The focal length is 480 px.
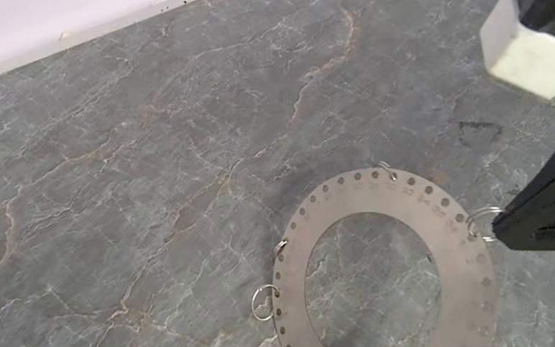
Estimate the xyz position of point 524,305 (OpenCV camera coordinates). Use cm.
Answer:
(17.5, 8.8, 36.8)

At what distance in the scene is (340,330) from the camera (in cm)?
33.4

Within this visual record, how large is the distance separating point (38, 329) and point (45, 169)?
4.90 inches

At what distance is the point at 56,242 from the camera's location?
1.100 feet

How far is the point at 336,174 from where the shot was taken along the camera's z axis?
0.411 m

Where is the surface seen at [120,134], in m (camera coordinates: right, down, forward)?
(-0.136, -0.031, 0.401)

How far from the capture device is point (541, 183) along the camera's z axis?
0.811ft

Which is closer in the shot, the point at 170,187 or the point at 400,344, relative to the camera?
the point at 400,344

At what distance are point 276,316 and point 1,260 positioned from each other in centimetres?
19.6

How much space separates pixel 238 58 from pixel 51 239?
0.242 m

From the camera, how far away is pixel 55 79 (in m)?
0.426

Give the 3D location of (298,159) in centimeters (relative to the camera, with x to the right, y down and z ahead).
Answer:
(1.6, -1.1, 41.5)

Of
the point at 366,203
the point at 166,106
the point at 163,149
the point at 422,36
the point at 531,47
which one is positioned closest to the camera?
the point at 531,47

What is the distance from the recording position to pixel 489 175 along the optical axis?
436 millimetres

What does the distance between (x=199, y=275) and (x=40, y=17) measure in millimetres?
292

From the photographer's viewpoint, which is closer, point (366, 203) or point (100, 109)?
point (366, 203)

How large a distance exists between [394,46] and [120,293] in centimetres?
36.7

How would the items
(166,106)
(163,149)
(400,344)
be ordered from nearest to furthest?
(400,344), (163,149), (166,106)

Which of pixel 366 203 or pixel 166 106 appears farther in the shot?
pixel 166 106

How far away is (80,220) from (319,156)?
0.202 m

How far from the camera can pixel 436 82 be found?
49.9 centimetres

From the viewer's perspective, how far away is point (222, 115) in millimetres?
430

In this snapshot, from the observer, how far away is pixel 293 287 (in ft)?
1.100
